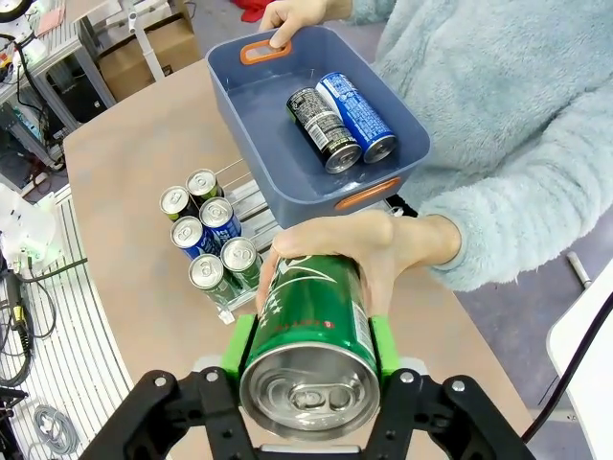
* **range to the spot at pixel (352, 178) (inches):** 16.9
* **range to the spot at pixel (548, 64) (inches):** 12.6
* **the spot at pixel (582, 148) distance to camera (inches):** 11.9
* **distant one of the spot at pixel (179, 332), the spot at pixel (95, 151):** spot at pixel (95, 151)
* **true distance the spot at pixel (582, 148) to the spot at pixel (179, 332) (inches):** 26.7
* **distance camera to the spot at pixel (301, 193) (inches):** 16.4
